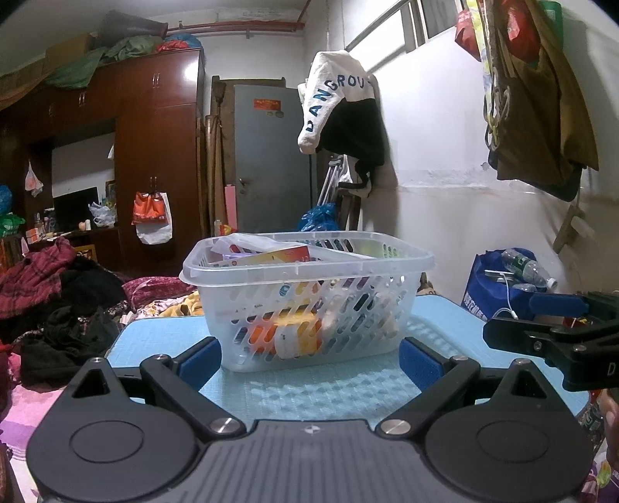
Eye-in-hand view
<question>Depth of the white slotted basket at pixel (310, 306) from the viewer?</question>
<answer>300 mm or so.</answer>
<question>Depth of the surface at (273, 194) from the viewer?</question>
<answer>2707 mm or so.</answer>
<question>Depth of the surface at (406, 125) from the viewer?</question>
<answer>1179 mm or so.</answer>
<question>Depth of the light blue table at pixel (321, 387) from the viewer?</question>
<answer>291 mm or so.</answer>
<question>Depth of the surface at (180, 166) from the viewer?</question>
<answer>2123 mm or so.</answer>
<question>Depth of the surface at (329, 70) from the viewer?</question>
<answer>1177 mm or so.</answer>
